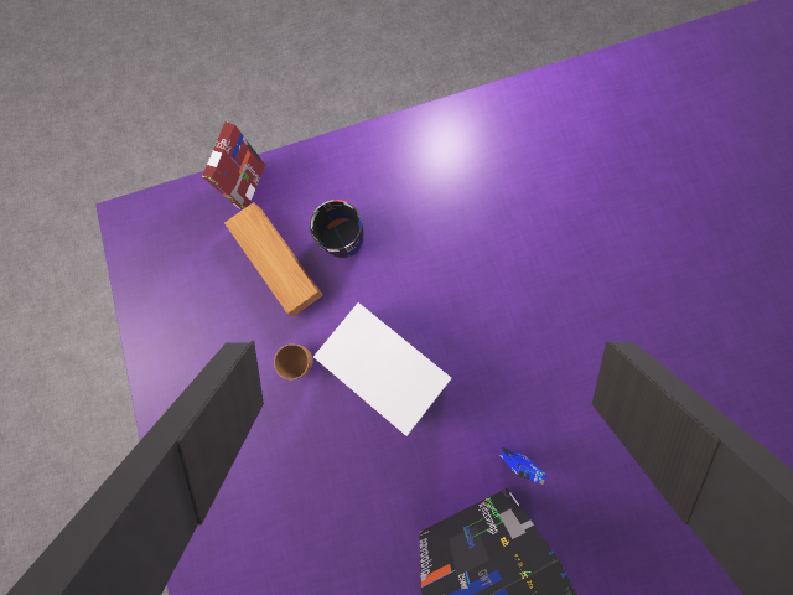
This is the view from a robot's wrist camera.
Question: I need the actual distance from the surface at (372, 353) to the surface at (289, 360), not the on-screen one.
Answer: approximately 155 mm

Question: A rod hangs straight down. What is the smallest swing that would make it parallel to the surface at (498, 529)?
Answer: approximately 0 degrees

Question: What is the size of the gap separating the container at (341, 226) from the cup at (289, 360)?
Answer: approximately 133 mm

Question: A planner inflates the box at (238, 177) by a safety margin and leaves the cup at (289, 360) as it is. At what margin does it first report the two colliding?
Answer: approximately 220 mm

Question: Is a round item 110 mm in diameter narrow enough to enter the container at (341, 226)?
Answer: nope

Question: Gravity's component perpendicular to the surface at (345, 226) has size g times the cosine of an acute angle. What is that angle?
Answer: approximately 1 degree

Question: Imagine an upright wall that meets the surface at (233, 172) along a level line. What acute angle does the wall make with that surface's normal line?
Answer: approximately 90 degrees

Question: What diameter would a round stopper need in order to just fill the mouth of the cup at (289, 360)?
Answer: approximately 44 mm

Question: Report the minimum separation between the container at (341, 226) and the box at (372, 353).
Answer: approximately 82 mm

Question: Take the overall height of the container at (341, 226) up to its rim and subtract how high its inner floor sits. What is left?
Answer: approximately 54 mm

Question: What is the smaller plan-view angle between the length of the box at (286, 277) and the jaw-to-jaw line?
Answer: approximately 53 degrees

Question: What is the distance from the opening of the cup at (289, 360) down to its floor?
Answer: approximately 34 mm

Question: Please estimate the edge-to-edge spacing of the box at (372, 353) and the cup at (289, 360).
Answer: approximately 20 mm

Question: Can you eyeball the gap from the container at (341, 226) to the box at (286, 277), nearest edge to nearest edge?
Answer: approximately 39 mm

